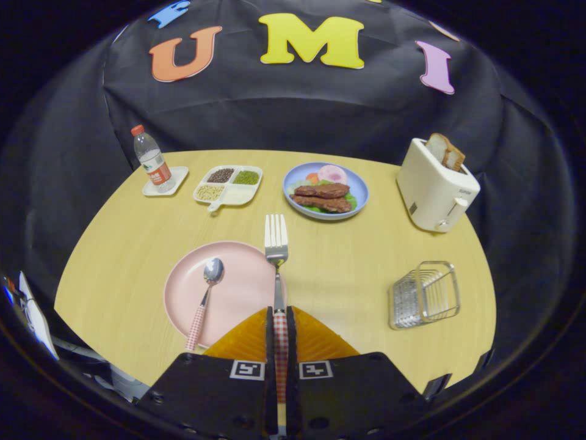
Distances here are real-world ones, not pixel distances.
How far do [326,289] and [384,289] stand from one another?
10.8 centimetres

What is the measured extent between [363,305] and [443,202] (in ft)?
0.928

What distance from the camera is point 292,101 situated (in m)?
0.542

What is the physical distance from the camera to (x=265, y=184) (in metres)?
0.487

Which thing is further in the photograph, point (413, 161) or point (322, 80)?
point (322, 80)

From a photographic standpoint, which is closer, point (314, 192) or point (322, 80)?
point (314, 192)

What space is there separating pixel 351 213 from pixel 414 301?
0.746 ft

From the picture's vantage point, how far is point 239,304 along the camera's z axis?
0.900ft

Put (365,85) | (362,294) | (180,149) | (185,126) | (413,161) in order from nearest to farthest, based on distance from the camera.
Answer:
1. (362,294)
2. (413,161)
3. (365,85)
4. (185,126)
5. (180,149)

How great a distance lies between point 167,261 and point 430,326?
528mm

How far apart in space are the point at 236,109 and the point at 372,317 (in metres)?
0.770

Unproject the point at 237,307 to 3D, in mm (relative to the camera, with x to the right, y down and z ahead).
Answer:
(-85, 156, 271)

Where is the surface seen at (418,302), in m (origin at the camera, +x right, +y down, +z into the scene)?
(0.173, 0.126, 0.203)

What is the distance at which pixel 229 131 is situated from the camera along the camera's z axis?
635 mm

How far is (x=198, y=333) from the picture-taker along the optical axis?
0.688 ft

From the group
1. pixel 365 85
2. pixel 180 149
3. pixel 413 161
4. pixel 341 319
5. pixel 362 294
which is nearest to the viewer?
pixel 341 319

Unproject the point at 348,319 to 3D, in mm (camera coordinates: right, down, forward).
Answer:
(91, 181, 268)

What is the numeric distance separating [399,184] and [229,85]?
0.654 m

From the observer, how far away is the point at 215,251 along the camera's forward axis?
1.075 feet

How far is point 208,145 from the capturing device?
679mm

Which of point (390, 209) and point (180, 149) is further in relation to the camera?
point (180, 149)

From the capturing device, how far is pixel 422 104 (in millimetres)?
459

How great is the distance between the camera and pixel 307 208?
0.414 m
